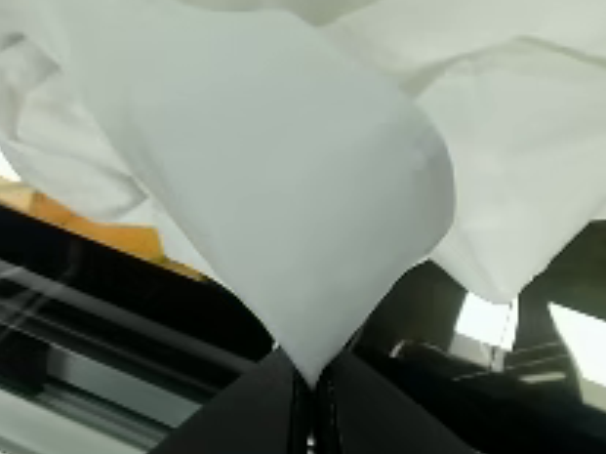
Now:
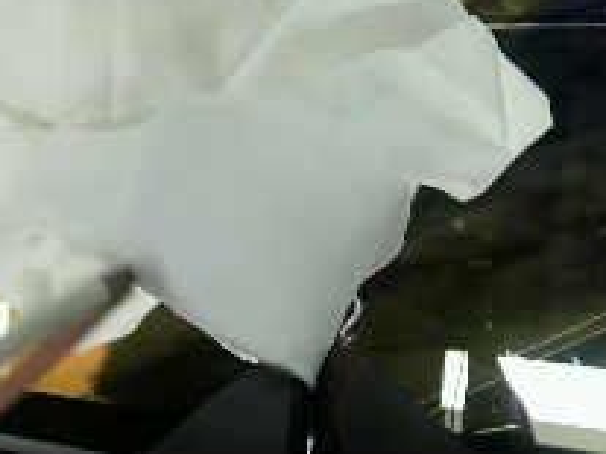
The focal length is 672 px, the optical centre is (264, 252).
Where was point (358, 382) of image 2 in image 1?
on the gripper
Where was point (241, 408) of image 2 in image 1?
on the gripper
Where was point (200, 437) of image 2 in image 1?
on the gripper
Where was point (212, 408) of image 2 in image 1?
on the gripper
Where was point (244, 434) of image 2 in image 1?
on the gripper
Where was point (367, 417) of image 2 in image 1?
on the gripper
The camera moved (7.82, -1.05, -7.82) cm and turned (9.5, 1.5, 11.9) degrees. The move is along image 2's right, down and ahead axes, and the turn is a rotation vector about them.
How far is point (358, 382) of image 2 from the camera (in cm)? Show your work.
In image 1: it moves with the camera, so can't triangulate
Depth by eye ≈ 14.3 cm
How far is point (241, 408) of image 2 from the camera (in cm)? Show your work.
In image 1: it moves with the camera, so can't triangulate
Depth by eye ≈ 12.6 cm
